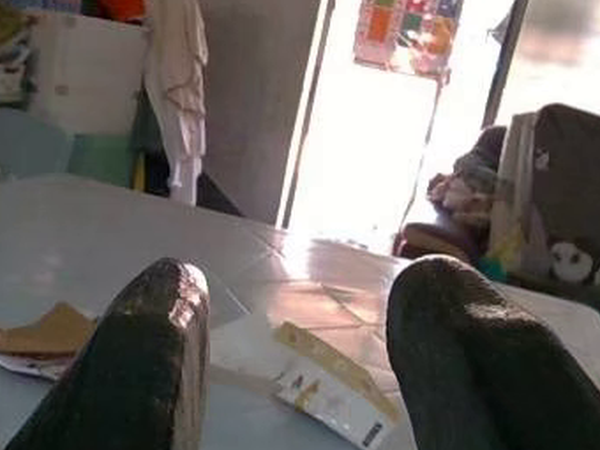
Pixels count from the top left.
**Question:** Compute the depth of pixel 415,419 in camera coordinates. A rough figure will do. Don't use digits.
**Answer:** Nine centimetres.

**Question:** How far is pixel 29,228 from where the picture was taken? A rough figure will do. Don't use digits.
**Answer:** Seventy-four centimetres.

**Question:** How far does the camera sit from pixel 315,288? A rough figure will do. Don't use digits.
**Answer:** Seventy-two centimetres.

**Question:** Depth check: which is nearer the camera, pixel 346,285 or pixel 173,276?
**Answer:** Pixel 173,276.

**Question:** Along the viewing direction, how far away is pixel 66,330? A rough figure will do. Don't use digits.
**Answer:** Forty-five centimetres.

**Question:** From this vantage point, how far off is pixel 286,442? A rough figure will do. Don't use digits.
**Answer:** Forty-one centimetres.

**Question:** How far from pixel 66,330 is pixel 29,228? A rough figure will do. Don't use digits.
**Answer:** Thirty-three centimetres.

